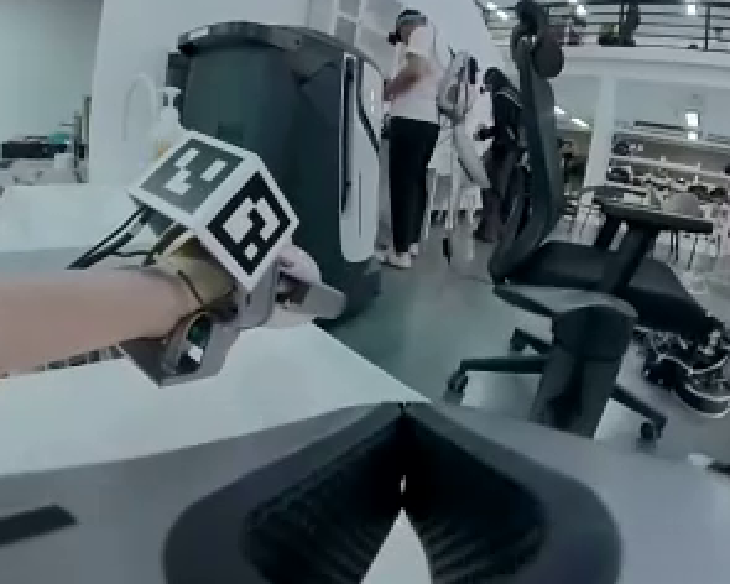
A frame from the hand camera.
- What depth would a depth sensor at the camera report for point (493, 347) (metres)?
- 1.5 meters
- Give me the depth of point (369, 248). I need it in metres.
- 1.5 meters
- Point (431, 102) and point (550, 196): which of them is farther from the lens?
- Point (431, 102)
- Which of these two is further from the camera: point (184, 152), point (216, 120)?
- Point (216, 120)
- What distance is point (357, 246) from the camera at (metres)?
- 1.4 meters
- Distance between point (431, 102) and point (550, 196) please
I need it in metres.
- 1.4 meters
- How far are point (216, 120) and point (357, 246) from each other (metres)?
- 0.7 meters
